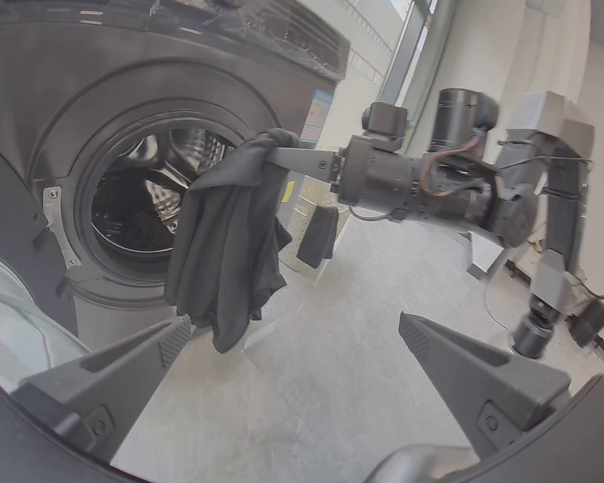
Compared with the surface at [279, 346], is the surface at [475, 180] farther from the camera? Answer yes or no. No.
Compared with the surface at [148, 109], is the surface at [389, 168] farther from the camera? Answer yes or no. No.
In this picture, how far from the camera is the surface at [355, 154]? Roughly 163 mm.
